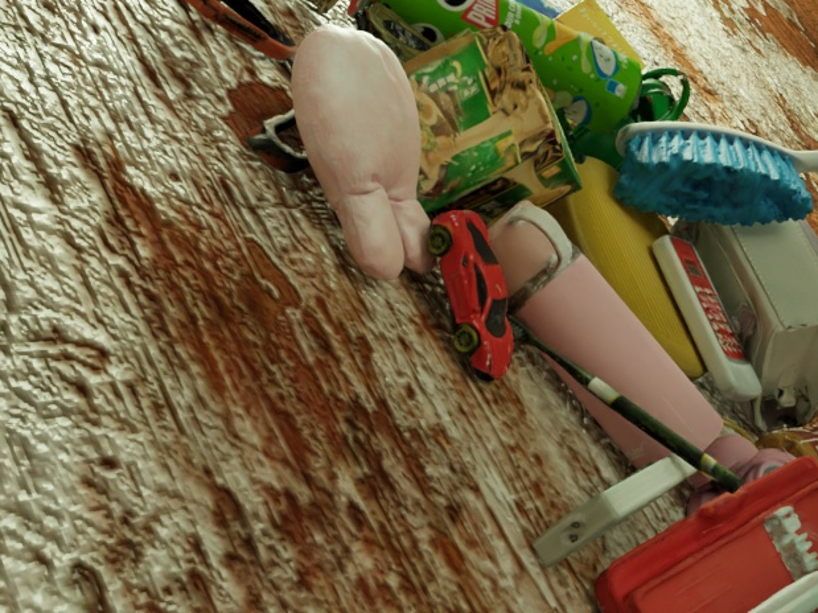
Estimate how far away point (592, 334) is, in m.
0.763
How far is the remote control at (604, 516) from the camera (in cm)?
70.2
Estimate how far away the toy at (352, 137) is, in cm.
73.7
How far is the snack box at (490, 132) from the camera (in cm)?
84.4
